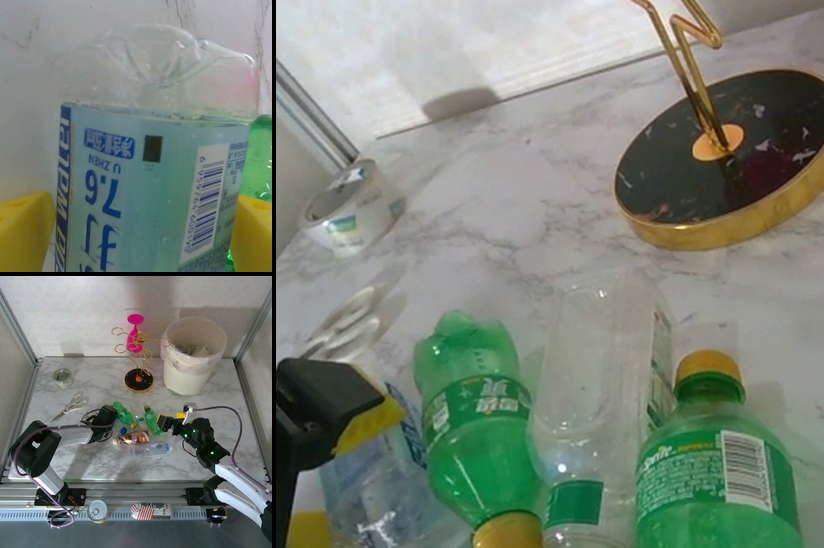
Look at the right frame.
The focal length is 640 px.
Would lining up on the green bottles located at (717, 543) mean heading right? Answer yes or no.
yes
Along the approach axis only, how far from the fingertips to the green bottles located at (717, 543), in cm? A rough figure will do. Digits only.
9
